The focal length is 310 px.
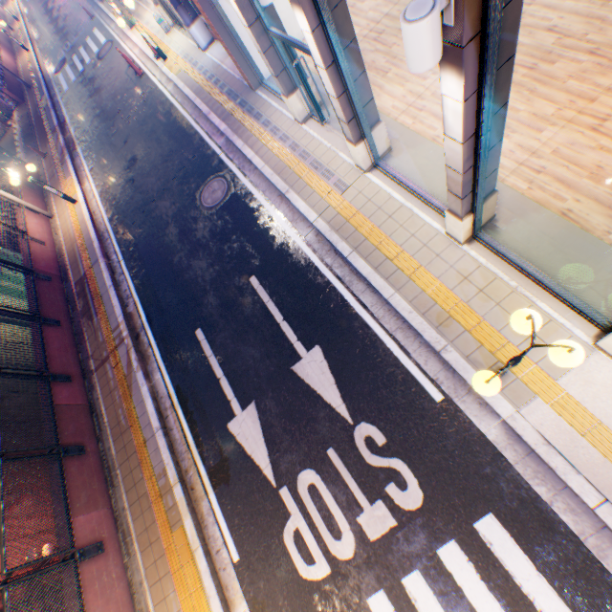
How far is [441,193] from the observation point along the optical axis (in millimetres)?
6273

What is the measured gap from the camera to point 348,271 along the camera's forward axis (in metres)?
6.91

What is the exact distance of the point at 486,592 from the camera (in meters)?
4.45

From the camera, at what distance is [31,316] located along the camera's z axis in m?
9.45

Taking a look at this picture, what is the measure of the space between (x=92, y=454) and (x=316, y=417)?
20.9 feet

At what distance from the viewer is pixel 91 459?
8016 millimetres

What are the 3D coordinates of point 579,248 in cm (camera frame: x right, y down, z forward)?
(446, -94, 498)

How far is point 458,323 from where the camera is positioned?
5.44 metres

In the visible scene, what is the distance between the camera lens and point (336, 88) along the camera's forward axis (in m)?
5.38

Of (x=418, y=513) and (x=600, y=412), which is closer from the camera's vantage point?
(x=600, y=412)

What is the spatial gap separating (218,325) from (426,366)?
5.24 meters

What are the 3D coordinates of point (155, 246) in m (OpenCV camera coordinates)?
(-5.11, -2.03, 10.39)

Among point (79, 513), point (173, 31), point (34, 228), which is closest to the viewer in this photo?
point (79, 513)

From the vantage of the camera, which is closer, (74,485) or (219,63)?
(74,485)

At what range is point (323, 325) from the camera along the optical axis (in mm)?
6809

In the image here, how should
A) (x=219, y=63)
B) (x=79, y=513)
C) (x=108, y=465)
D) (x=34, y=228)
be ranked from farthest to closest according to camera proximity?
(x=34, y=228)
(x=219, y=63)
(x=108, y=465)
(x=79, y=513)

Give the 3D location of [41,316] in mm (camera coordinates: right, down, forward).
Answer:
(-8620, 327, 9977)

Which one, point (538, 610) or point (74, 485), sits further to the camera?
point (74, 485)

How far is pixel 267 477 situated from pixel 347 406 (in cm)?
229

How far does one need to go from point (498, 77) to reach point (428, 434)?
5088 mm

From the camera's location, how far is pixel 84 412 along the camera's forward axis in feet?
28.8

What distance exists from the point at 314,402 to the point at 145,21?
2129cm

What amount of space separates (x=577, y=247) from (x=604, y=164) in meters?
1.56
